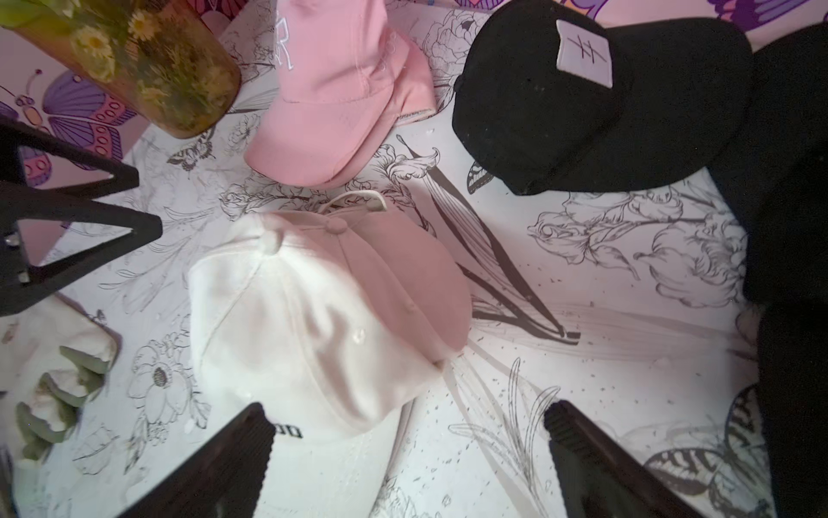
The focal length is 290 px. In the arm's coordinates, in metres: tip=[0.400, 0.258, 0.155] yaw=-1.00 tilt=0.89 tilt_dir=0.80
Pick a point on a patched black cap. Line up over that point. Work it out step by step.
Patched black cap: at (559, 121)
Going straight down, the gripper lands at: (459, 400)
Error right in the picture: about 0.092 m
Error up in the picture: about 0.177 m
Picture right, in the arm's axes = (cos(yaw), sin(yaw)) = (cos(-1.00), sin(-1.00)) = (0.540, -0.841)
Picture up, in the arm's axes = (-sin(yaw), cos(yaw)) = (0.841, 0.540)
Move = error right * picture right + error up * picture up = 0.092 * (0.540, -0.841) + 0.177 * (0.841, 0.540) = (0.199, 0.018) m
New position = tip + move = (0.400, 0.258) + (0.199, 0.018) = (0.599, 0.276) m
Length of the move = sqrt(0.199^2 + 0.018^2) = 0.200 m
Lined up already (within 0.02 m)? 0.200 >= 0.02, so no
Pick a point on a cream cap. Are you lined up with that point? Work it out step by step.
Cream cap: at (313, 314)
Going straight down, the gripper lands at: (459, 400)
Error right in the picture: about -0.057 m
Error up in the picture: about 0.040 m
Picture right, in the arm's axes = (cos(yaw), sin(yaw)) = (cos(-1.00), sin(-1.00)) = (0.540, -0.841)
Picture up, in the arm's axes = (-sin(yaw), cos(yaw)) = (0.841, 0.540)
Move = error right * picture right + error up * picture up = -0.057 * (0.540, -0.841) + 0.040 * (0.841, 0.540) = (0.003, 0.070) m
New position = tip + move = (0.400, 0.258) + (0.003, 0.070) = (0.403, 0.328) m
Length of the move = sqrt(0.003^2 + 0.070^2) = 0.070 m
Lined up (within 0.02 m)? 0.070 >= 0.02, so no
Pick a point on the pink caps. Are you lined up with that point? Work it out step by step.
Pink caps: at (330, 102)
Going straight down, the gripper lands at: (459, 400)
Error right in the picture: about -0.102 m
Error up in the picture: about 0.248 m
Picture right, in the arm's axes = (cos(yaw), sin(yaw)) = (cos(-1.00), sin(-1.00)) = (0.540, -0.841)
Picture up, in the arm's axes = (-sin(yaw), cos(yaw)) = (0.841, 0.540)
Move = error right * picture right + error up * picture up = -0.102 * (0.540, -0.841) + 0.248 * (0.841, 0.540) = (0.153, 0.220) m
New position = tip + move = (0.400, 0.258) + (0.153, 0.220) = (0.553, 0.478) m
Length of the move = sqrt(0.153^2 + 0.220^2) = 0.268 m
Lined up (within 0.02 m)? 0.268 >= 0.02, so no
